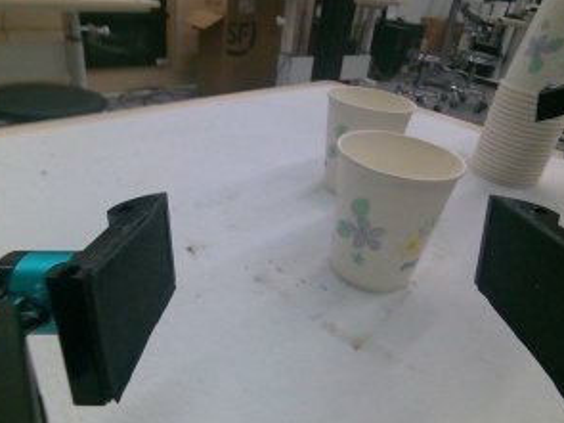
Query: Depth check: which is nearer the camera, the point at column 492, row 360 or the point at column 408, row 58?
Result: point at column 492, row 360
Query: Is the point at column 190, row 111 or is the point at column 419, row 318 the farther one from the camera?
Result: point at column 190, row 111
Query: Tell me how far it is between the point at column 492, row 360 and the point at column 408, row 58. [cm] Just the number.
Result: 371.3
